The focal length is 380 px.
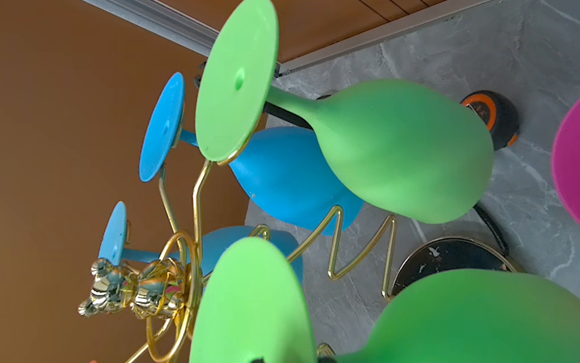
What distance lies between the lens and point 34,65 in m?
0.63

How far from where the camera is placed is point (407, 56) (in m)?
0.51

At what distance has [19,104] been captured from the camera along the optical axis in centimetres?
62.1

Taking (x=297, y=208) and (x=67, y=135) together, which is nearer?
(x=297, y=208)

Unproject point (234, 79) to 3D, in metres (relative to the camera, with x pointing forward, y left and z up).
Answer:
(0.180, 0.027, 0.046)

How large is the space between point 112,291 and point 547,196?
350 millimetres

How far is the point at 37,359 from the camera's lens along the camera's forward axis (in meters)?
0.66

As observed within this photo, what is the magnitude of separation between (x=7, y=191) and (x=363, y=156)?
0.65 meters

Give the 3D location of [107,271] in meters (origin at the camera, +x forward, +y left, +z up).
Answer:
(0.190, 0.091, -0.041)

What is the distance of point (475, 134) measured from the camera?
0.745 feet

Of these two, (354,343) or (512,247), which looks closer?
(512,247)

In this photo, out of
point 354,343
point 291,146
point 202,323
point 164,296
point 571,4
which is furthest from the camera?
point 354,343

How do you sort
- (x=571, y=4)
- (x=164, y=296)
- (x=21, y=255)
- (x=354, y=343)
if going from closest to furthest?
(x=164, y=296) < (x=571, y=4) < (x=354, y=343) < (x=21, y=255)

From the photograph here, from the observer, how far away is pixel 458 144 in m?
0.22

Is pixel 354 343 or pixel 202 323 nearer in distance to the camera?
pixel 202 323

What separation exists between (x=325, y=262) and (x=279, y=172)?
0.29 m

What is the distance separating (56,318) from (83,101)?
35.8 centimetres

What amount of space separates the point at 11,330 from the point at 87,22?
0.51m

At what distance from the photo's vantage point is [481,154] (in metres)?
0.23

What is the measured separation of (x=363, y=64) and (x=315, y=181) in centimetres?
34.4

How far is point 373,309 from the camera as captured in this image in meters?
0.47

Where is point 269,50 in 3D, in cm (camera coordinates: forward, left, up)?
(15.2, 0.8, 5.0)

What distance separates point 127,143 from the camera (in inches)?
28.17
